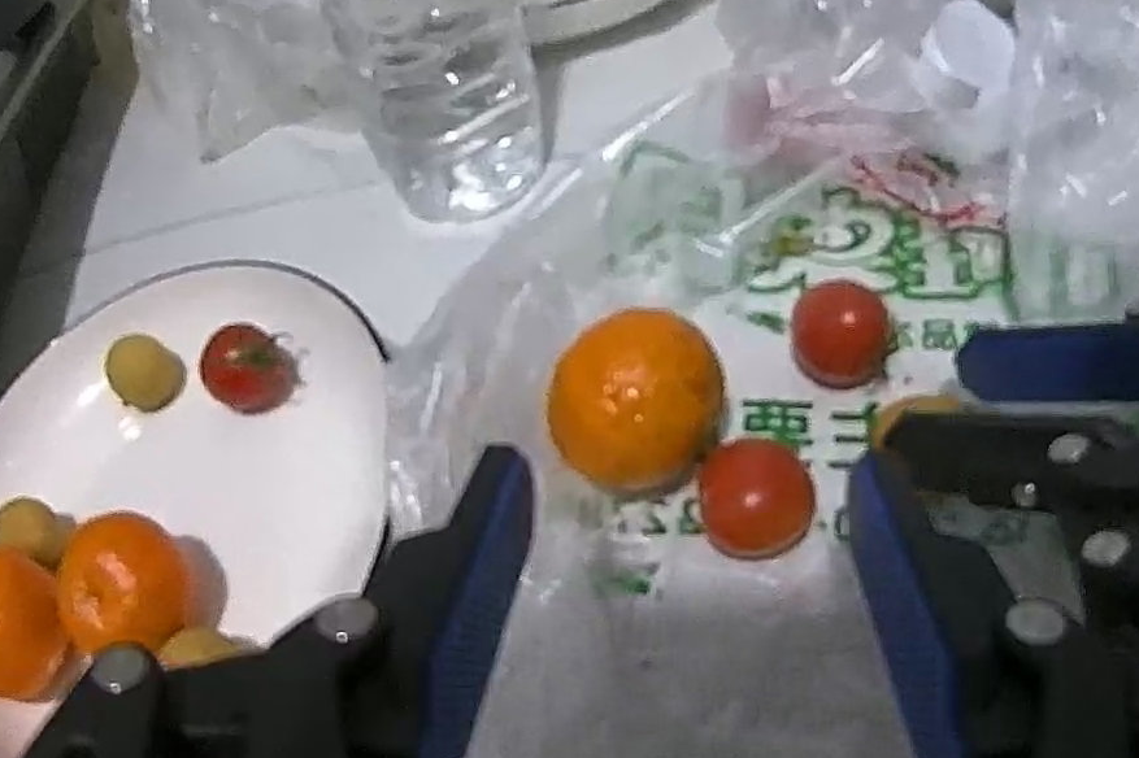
If the white plate at (273, 501) were shoved to the right across the picture, would it head toward the edge or the middle?
Answer: The middle
For a narrow frame that holds only half the photo, left or right, which half should go in so the red tomato at (756, 489) is excluded?
Answer: Left
